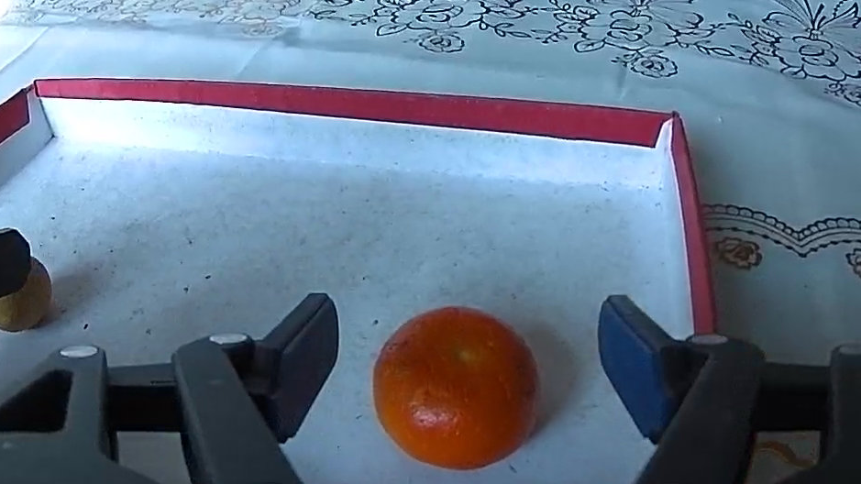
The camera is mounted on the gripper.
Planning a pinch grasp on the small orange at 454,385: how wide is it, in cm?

About 4.1 centimeters

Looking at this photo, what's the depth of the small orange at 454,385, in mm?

About 156 millimeters

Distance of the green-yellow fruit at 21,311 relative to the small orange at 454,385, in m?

About 0.160 meters

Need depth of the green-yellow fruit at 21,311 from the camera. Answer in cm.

About 19.9 centimeters

